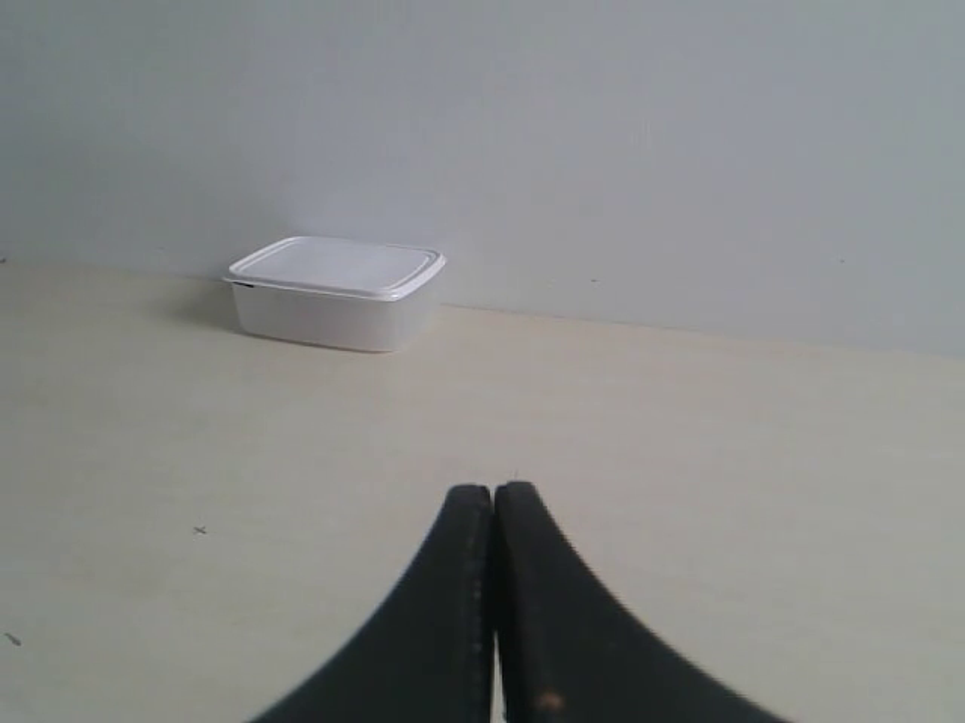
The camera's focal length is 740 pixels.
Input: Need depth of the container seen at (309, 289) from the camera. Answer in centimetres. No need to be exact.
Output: 67 centimetres.
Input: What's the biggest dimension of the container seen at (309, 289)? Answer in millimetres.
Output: 198 millimetres.
